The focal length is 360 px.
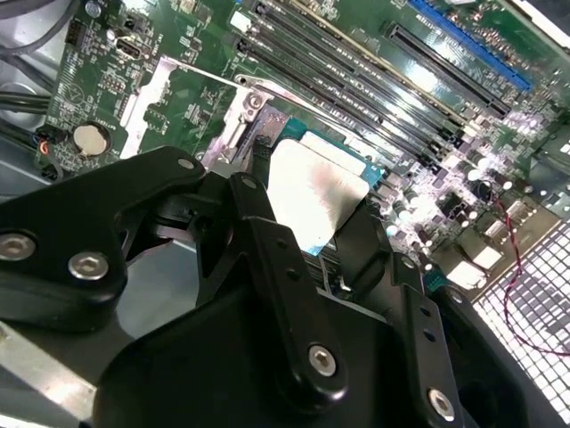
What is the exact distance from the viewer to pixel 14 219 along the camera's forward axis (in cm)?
6.2

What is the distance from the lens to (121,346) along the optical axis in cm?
6.2

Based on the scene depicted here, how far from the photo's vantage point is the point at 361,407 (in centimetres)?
6.4

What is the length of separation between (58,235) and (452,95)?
22.1cm

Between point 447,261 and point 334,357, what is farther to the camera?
point 447,261

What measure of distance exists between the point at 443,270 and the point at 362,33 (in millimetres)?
169

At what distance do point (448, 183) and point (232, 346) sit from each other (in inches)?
8.75

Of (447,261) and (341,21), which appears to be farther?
(447,261)

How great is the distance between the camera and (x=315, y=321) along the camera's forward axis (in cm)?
6.9

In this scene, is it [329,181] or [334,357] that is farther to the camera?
[329,181]

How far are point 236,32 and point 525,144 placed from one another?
7.75 inches

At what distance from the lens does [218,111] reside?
21.8cm

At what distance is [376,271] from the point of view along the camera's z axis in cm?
12.3

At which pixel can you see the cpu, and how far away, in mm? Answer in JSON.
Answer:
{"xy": [313, 189], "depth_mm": 147}

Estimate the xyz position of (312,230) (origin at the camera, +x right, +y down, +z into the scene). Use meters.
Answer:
(0.013, 0.008, 0.158)

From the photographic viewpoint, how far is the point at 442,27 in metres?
0.195

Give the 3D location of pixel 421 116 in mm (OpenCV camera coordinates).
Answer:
(86, -59, 218)

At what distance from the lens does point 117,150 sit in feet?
0.752
